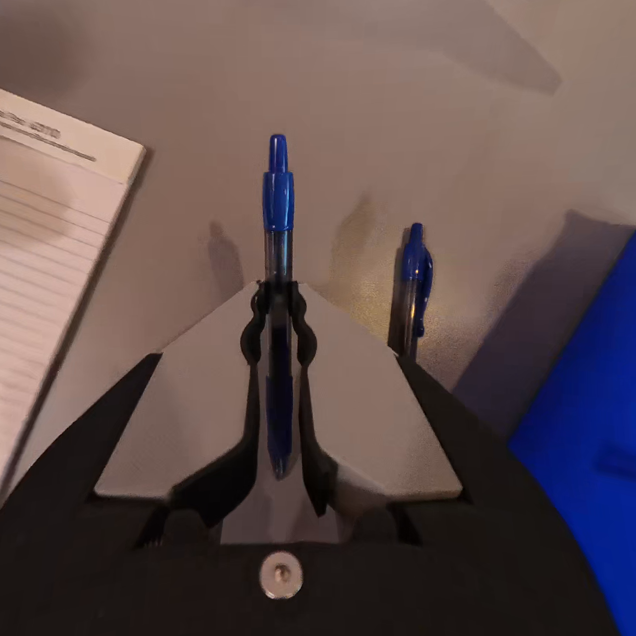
viewer distance to the surface at x=63, y=161 (cm):
16.4
the blue pen at x=278, y=209 depth estimate (cm):
12.8
depth of the surface at x=91, y=359 (cm):
16.0
